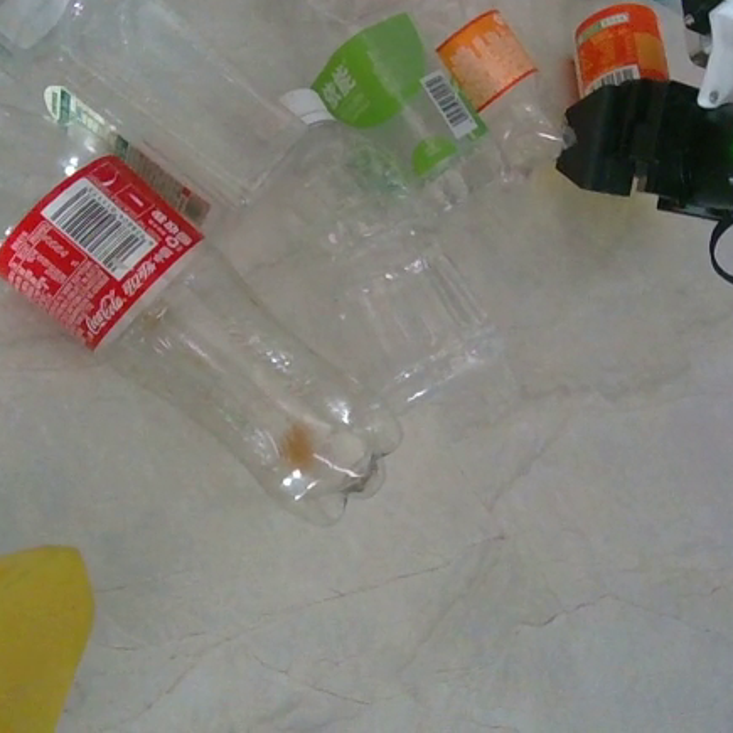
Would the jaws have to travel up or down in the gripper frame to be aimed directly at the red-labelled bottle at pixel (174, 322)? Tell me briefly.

Move the gripper down.

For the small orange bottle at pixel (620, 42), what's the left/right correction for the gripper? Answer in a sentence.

Measured left/right from the fingertips, the small orange bottle at pixel (620, 42) sits 13.1 centimetres right.

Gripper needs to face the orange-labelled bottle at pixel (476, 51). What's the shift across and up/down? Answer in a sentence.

The alignment correction needed for the orange-labelled bottle at pixel (476, 51) in the end effector's frame is 3.2 centimetres right and 5.2 centimetres up.

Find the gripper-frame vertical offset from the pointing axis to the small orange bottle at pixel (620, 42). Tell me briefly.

It's 5.3 centimetres up in the gripper's frame.

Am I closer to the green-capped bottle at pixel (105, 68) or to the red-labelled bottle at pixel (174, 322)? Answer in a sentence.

For the green-capped bottle at pixel (105, 68) versus the red-labelled bottle at pixel (174, 322), the item nearer the tool tip is the red-labelled bottle.

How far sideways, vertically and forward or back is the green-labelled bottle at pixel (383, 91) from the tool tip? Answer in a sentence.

Relative to the jaws and in their own frame, the green-labelled bottle at pixel (383, 91) is 1.5 centimetres left, 3.7 centimetres up and 26.5 centimetres forward.

